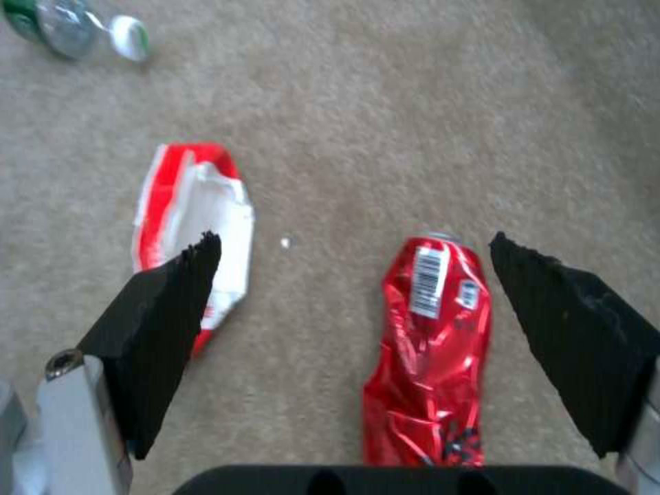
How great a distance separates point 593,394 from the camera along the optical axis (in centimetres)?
8.1

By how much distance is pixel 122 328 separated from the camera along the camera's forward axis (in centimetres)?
7.8

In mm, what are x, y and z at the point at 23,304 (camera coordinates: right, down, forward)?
(-262, 37, 282)

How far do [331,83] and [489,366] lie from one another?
0.788 ft

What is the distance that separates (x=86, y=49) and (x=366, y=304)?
0.380 m

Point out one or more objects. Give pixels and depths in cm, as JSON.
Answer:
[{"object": "crushed red can", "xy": [430, 343], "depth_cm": 20.7}]

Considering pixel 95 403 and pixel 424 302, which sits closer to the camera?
pixel 95 403

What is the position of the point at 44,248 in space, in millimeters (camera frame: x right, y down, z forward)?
(-259, 2, 299)

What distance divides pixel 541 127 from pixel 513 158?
37mm

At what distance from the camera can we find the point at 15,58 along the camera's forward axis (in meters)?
0.386

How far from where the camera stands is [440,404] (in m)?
0.197

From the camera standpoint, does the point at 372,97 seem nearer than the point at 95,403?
No

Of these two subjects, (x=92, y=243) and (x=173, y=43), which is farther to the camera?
(x=173, y=43)

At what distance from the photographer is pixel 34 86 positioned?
0.370 m

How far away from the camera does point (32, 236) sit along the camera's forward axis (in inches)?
11.94

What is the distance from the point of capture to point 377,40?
0.351m

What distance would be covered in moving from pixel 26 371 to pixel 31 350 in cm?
1.3

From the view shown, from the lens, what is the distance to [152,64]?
0.367 metres
